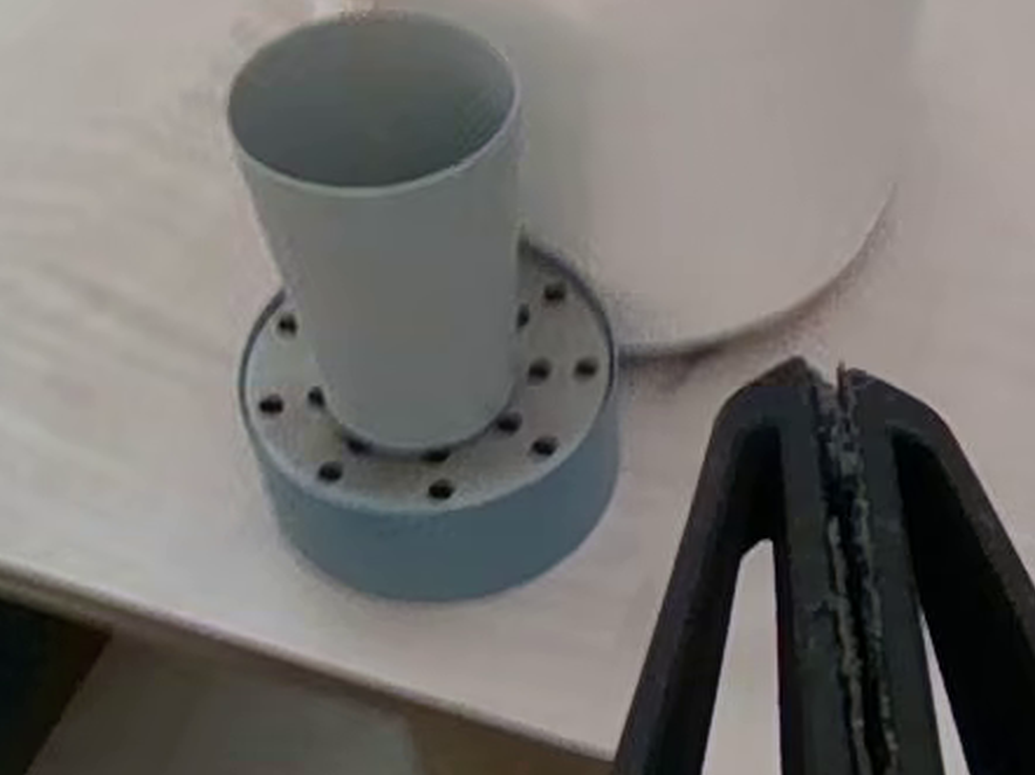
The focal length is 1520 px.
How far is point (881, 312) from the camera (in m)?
0.572
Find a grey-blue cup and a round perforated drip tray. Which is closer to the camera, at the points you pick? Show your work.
Grey-blue cup: at (382, 251), depth ≈ 38.9 cm
Round perforated drip tray: at (434, 443), depth ≈ 46.1 cm
Comparison: 38.9 < 46.1
Closer to the camera: grey-blue cup
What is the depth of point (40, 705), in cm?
124.1
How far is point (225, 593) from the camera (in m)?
0.487
